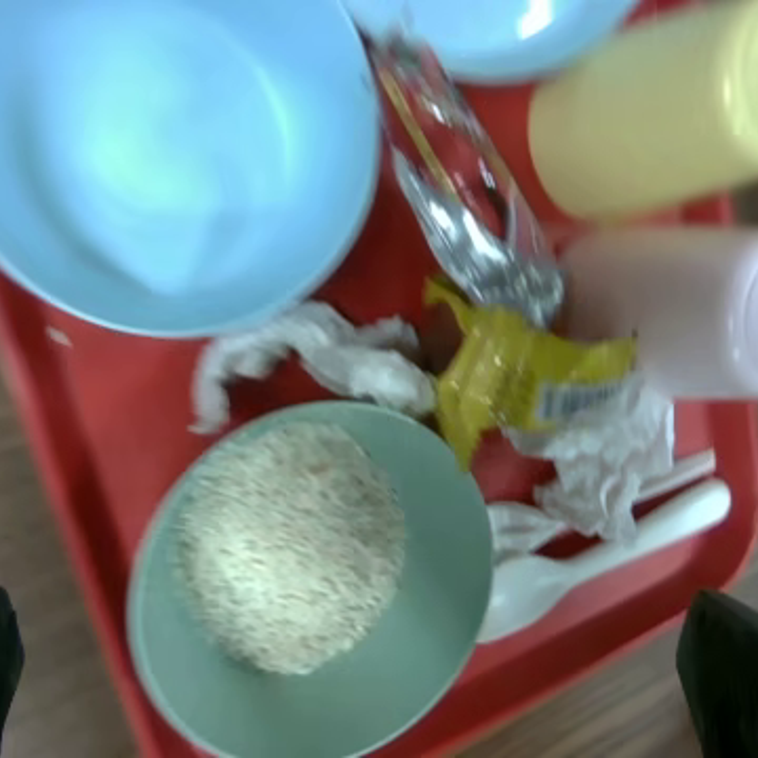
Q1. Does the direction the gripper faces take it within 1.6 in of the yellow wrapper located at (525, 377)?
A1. No.

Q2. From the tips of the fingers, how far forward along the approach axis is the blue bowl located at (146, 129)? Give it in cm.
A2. Roughly 16.4 cm.

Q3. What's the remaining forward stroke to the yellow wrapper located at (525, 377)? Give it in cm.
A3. Roughly 14.5 cm.

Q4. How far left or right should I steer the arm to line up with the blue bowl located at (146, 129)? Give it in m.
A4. 0.067 m to the left.

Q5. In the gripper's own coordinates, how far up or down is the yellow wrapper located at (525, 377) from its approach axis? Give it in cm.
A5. 3.2 cm down.

